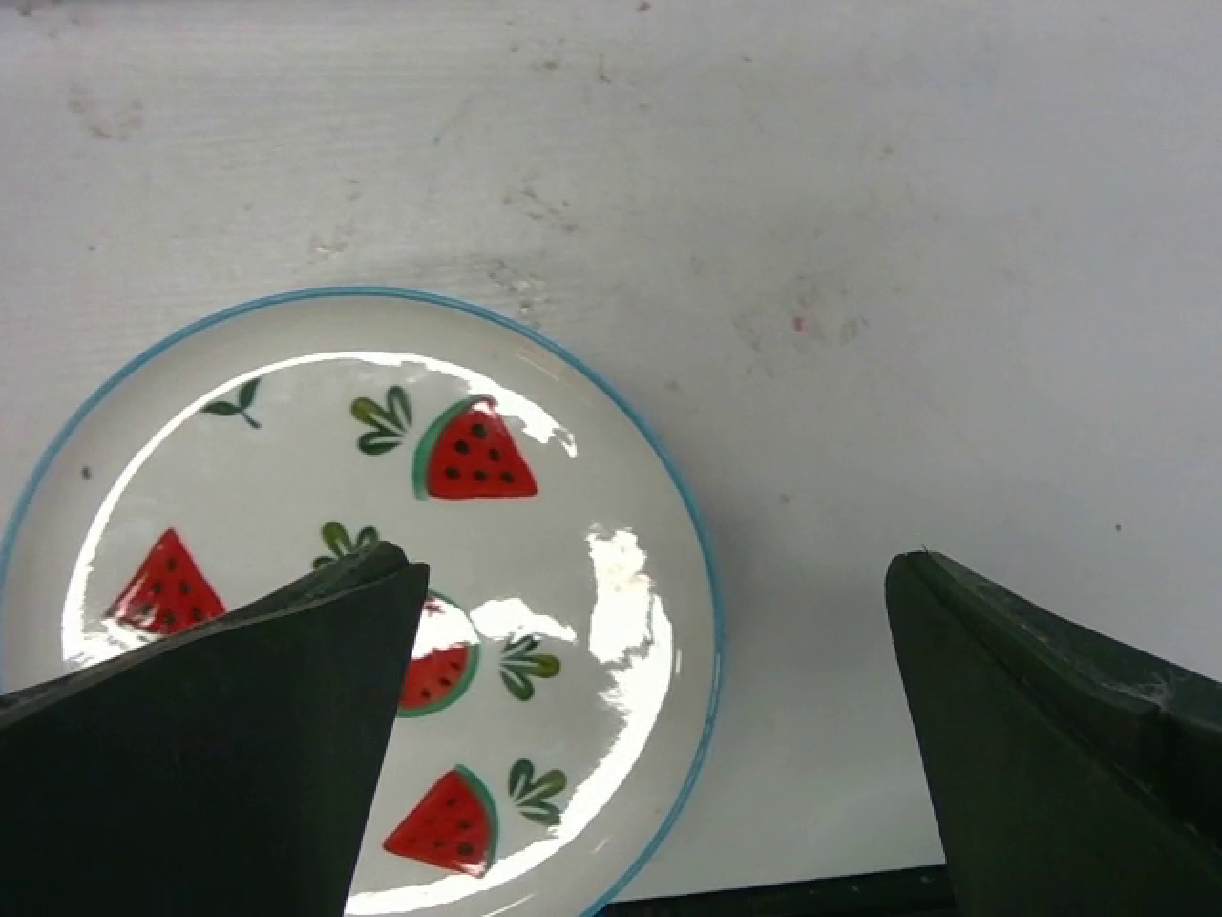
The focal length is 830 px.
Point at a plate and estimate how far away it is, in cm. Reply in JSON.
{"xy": [354, 415], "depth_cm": 24.3}
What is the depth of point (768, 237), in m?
0.31
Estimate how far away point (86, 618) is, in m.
0.24
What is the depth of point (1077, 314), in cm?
32.7
